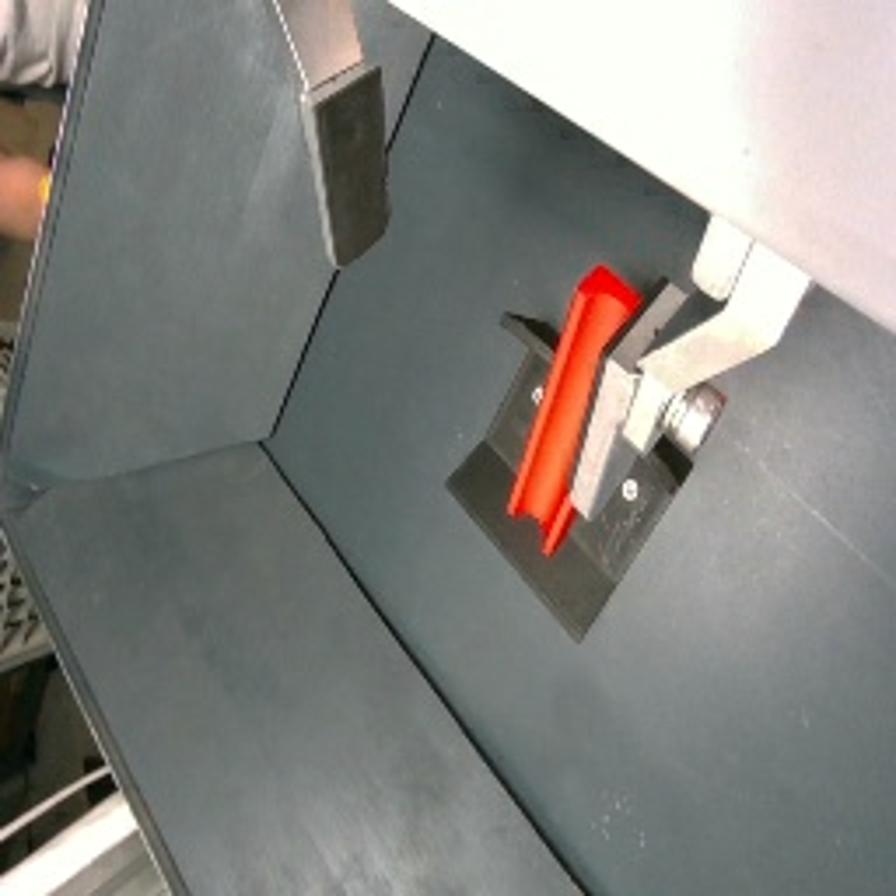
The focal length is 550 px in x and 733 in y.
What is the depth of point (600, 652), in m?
0.377
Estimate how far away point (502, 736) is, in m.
0.420
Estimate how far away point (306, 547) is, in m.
0.483
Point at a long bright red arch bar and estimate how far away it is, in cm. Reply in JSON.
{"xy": [603, 302], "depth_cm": 26.2}
